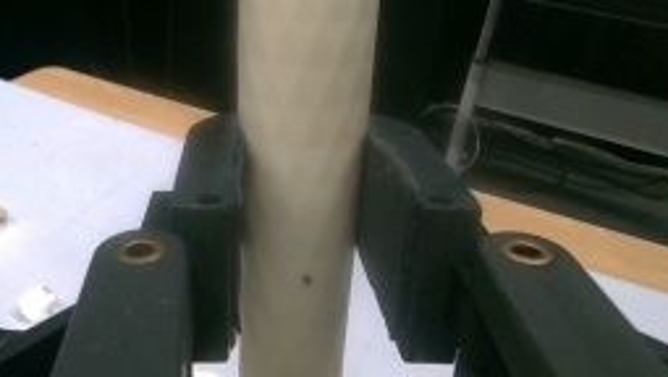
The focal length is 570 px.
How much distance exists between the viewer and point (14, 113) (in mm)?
541

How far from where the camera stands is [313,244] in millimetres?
99

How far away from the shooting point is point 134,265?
6.7cm

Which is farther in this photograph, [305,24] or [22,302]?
[22,302]

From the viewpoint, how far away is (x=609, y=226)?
5.899ft

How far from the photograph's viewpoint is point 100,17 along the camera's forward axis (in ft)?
4.928

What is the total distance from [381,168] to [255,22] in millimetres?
31

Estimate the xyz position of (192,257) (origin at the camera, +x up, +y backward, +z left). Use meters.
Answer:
(-0.009, -0.076, 0.019)

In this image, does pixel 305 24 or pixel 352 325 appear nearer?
pixel 305 24

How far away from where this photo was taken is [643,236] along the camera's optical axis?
70.05 inches

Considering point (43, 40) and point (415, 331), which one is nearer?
point (415, 331)

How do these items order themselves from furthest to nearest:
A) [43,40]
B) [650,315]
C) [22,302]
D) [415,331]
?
[43,40] > [650,315] > [22,302] > [415,331]

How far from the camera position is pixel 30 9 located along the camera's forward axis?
1.420 meters

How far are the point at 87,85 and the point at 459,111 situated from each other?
1.284m

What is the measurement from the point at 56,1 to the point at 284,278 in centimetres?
165.5

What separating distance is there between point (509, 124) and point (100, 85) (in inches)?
61.59

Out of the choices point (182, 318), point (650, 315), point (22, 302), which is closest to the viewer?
point (182, 318)

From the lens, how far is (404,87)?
73.45 inches

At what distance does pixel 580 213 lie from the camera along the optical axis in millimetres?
1837

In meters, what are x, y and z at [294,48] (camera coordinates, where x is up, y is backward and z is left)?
(0.022, -0.087, 0.006)

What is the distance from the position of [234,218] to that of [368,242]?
29 mm

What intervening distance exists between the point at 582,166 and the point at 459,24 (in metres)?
0.728

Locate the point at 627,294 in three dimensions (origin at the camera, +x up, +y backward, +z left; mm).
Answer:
(-73, -436, -202)
